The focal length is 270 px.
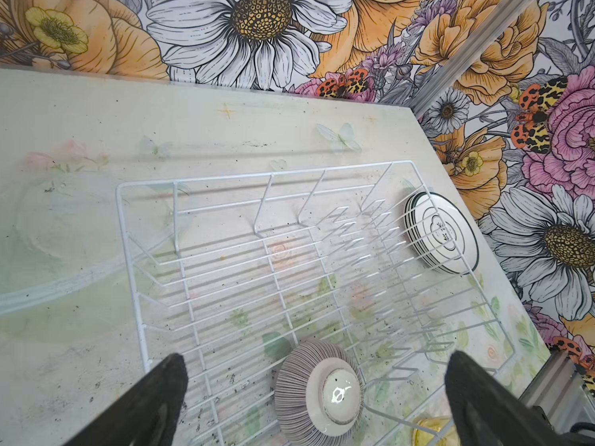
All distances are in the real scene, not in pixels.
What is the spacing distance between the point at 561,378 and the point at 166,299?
81.6 cm

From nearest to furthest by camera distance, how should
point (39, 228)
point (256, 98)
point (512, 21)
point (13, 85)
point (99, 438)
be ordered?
point (99, 438)
point (39, 228)
point (13, 85)
point (256, 98)
point (512, 21)

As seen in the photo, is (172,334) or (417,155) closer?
(172,334)

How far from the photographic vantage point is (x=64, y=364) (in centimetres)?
28.7

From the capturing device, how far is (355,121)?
0.652 m

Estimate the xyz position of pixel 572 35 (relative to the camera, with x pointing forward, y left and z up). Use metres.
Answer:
(0.512, -0.581, 0.370)

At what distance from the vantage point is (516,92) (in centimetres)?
61.0

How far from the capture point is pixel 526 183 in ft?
2.046

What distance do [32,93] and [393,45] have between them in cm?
65.8

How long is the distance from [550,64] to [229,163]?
72.6 centimetres

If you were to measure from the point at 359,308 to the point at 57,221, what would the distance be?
1.369ft

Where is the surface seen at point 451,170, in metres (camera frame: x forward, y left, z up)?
(0.783, -0.473, 0.152)

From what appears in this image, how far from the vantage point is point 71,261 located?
1.062ft

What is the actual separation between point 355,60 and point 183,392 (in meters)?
0.670

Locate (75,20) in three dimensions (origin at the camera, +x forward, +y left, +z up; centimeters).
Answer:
(38.7, 30.3, 26.1)

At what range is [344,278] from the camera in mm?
451

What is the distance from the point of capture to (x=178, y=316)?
0.340 m

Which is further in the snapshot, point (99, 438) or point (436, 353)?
point (436, 353)

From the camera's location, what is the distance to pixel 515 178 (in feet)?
2.108

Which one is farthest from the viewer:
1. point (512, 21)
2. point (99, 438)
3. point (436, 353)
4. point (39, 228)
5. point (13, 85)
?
point (512, 21)

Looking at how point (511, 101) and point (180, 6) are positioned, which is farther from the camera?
point (511, 101)

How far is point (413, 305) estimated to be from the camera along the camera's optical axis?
0.484 meters

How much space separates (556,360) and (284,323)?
2.208 feet
